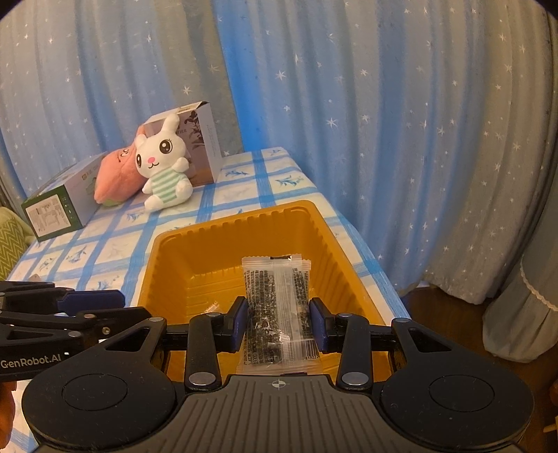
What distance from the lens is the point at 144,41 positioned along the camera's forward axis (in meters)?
0.562

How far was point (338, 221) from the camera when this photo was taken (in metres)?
0.398

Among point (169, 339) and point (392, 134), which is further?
point (392, 134)

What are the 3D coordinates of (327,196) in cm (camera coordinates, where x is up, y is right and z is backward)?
(14.2, 15.8, -81.3)

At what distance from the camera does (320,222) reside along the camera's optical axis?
0.300m

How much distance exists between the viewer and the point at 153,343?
0.231ft

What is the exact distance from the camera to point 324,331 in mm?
101

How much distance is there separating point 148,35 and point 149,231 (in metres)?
0.646

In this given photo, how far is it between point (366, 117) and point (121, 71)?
30.20 inches

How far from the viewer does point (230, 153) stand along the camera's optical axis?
2.447 ft

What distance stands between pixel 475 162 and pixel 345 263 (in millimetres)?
843

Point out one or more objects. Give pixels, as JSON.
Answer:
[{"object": "clear seaweed packet", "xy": [277, 307]}]

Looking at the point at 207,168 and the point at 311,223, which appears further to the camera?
the point at 207,168

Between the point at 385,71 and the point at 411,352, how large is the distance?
0.714 meters

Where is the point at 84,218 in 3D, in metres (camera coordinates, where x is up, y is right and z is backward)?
(0.057, -0.486, -0.530)

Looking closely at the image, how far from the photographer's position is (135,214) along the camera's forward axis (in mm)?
526

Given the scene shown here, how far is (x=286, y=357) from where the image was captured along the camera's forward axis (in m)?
0.122

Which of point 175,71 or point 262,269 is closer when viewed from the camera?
point 262,269
